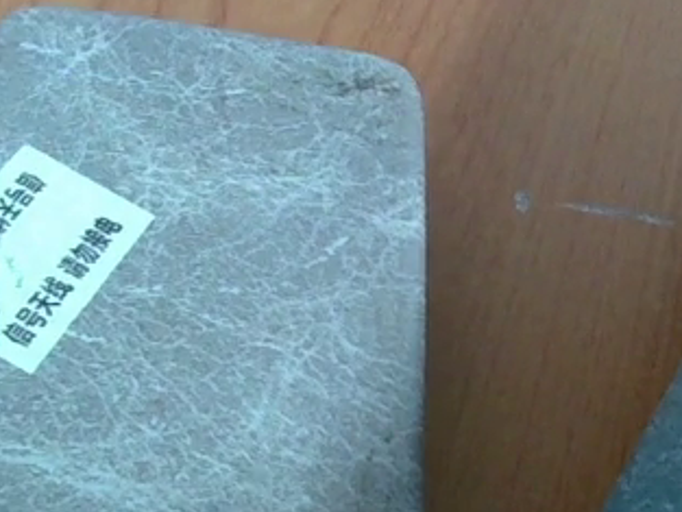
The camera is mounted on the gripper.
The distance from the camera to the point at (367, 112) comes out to 12.9 cm.
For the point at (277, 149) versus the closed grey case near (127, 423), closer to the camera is the closed grey case near (127, 423).
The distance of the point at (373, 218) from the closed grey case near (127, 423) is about 4.3 cm.
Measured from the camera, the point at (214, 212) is 11.7 cm away.
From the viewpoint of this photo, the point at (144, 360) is 10.7 cm away.
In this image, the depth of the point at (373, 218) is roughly 12.0 cm.
